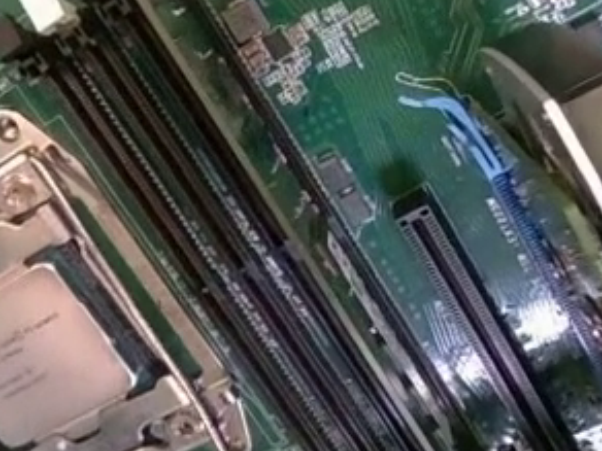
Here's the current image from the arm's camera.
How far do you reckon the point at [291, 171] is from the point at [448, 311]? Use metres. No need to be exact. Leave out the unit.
0.05

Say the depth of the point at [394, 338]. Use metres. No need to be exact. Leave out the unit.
0.19

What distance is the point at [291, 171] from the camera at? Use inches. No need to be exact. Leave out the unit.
7

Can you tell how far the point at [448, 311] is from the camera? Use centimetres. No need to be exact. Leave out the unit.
19

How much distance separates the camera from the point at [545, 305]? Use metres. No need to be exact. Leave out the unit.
0.19

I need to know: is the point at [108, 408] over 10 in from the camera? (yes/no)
no

